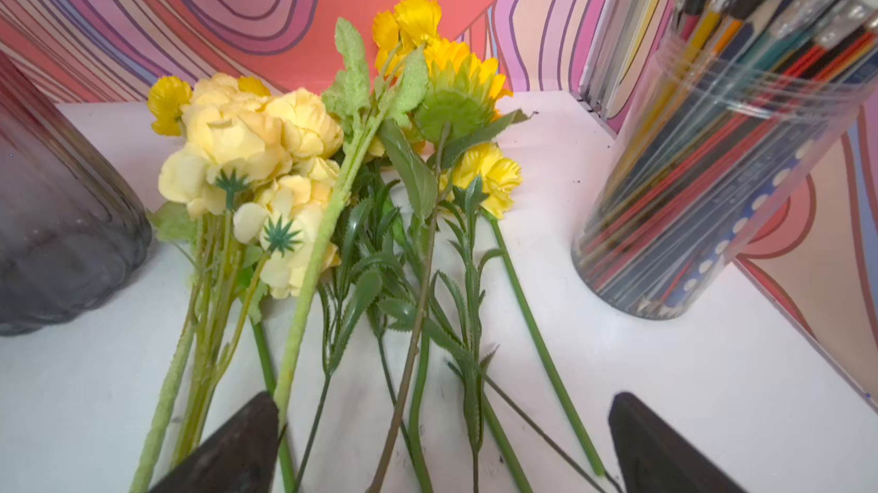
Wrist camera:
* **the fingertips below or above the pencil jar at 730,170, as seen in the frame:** below
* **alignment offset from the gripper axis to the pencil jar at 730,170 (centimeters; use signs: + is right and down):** (13, -3)
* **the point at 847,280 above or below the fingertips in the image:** above
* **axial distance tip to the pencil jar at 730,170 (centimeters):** 9
